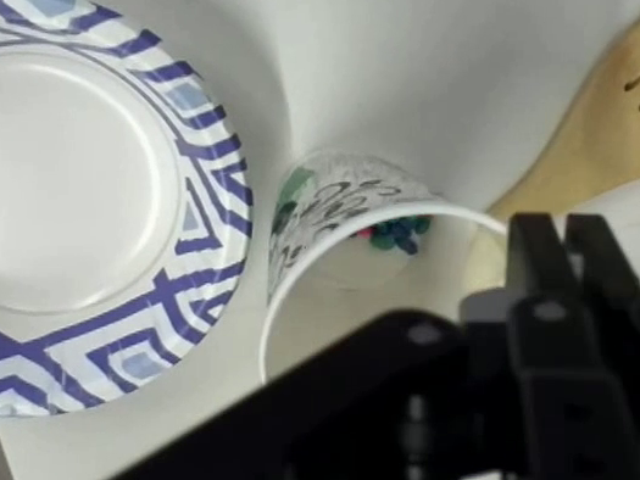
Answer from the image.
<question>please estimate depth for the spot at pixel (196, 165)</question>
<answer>About 0.310 metres</answer>
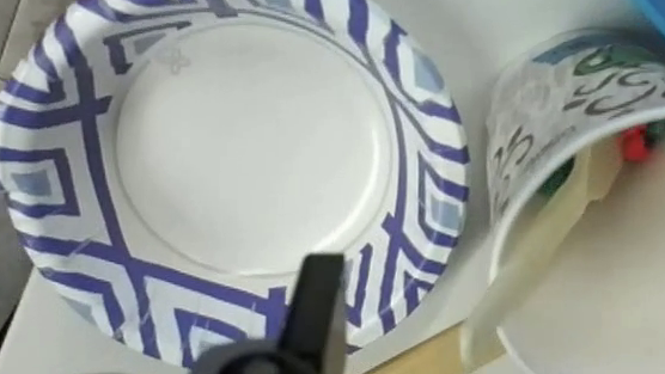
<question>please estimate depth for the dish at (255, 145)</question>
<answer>About 0.321 metres</answer>
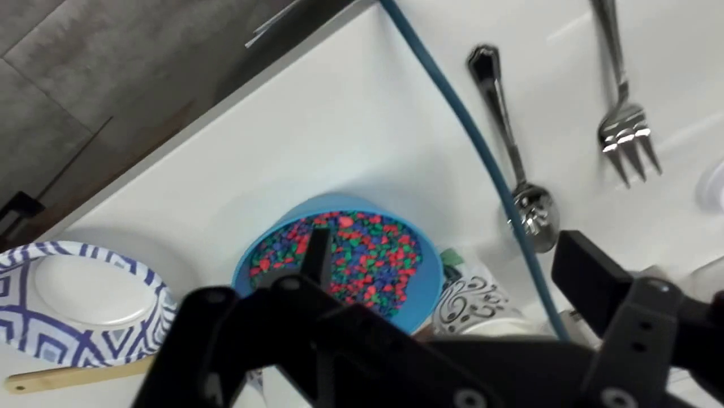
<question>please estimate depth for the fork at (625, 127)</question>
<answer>About 0.366 metres</answer>
